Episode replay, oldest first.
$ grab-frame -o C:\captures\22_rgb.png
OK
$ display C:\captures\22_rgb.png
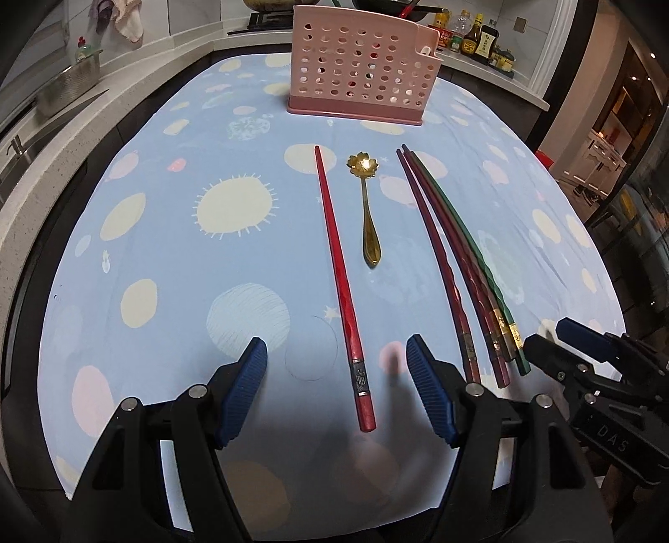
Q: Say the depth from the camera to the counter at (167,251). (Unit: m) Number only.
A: 0.157
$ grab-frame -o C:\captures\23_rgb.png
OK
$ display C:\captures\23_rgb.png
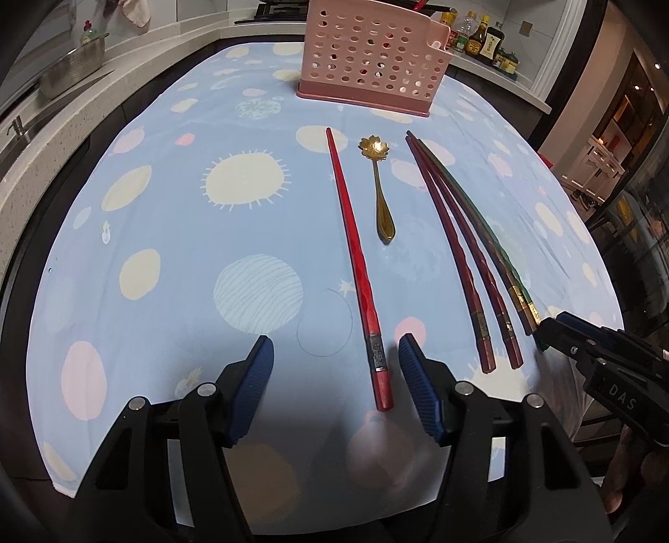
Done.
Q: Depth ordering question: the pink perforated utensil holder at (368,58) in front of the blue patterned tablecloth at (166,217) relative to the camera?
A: no
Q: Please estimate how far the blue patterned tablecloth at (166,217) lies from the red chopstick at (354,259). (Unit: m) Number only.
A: 0.132
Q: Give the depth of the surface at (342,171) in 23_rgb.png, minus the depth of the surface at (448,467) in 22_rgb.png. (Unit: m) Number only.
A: 0.093
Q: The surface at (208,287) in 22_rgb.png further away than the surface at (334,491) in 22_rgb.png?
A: yes
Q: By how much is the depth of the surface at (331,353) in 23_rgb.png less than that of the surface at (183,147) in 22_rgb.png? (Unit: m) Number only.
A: 0.093
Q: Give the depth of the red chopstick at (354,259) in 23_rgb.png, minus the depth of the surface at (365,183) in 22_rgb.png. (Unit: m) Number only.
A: -0.061
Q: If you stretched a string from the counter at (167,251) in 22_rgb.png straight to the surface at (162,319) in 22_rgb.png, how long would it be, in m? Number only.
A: 0.052
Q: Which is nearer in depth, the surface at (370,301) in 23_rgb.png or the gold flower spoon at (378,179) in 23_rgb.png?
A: surface at (370,301) in 23_rgb.png
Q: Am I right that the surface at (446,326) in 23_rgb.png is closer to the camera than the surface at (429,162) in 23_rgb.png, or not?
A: yes
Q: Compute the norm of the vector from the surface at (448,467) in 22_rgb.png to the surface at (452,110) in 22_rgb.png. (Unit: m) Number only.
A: 0.512
